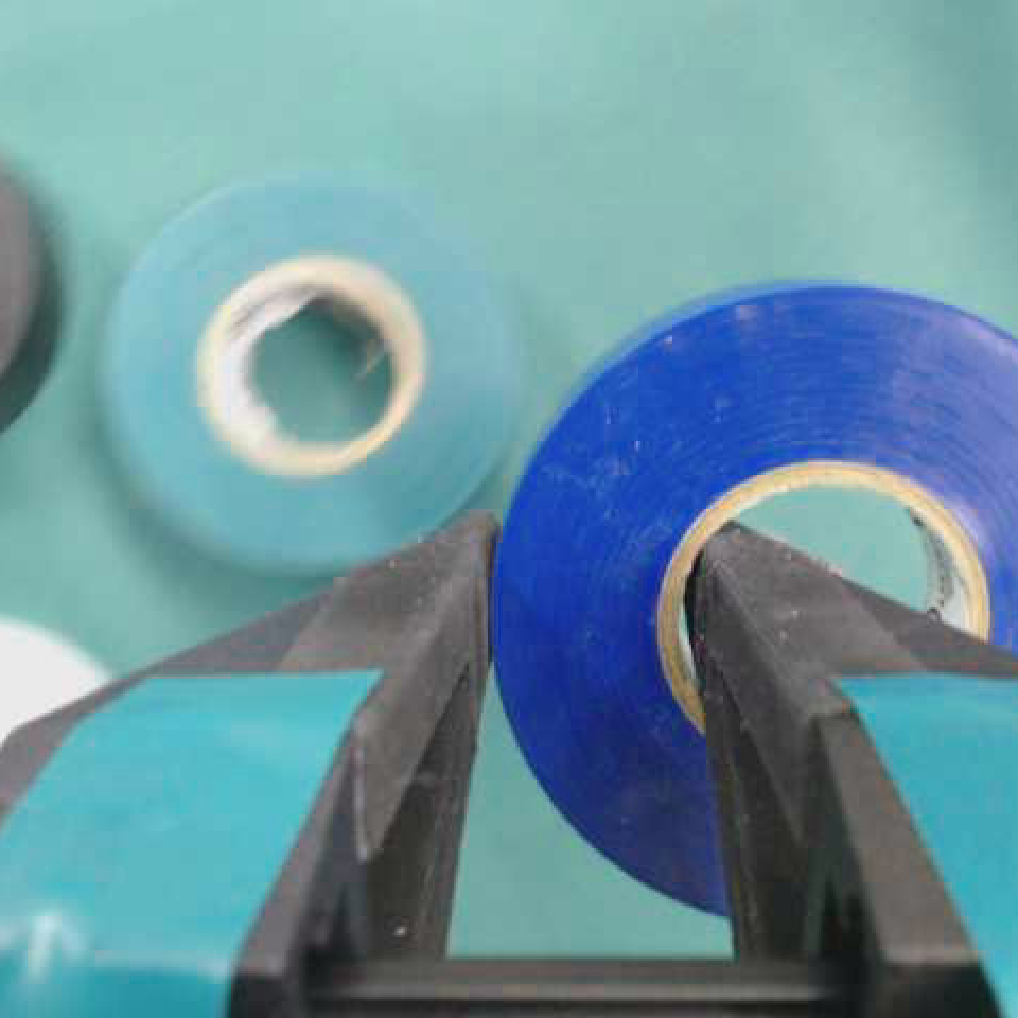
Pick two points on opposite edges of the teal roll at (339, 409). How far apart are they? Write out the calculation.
True span ≈ 7.1 cm
Opposite edges: (146, 251), (458, 506)
Span in pixels = √((458 - 146)² + (506 - 251)²) = 403 px
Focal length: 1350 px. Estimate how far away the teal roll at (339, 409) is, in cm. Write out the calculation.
Depth = focal length × true span / span in pixels = 1350 × 7.1 / 403 = 23.8 cm
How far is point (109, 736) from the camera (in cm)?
8.3
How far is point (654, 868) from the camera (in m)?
0.142
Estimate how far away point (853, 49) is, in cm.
25.5
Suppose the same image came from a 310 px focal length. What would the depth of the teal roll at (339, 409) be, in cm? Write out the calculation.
Depth = focal length × true span / span in pixels = 310 × 7.1 / 403 = 5.5 cm
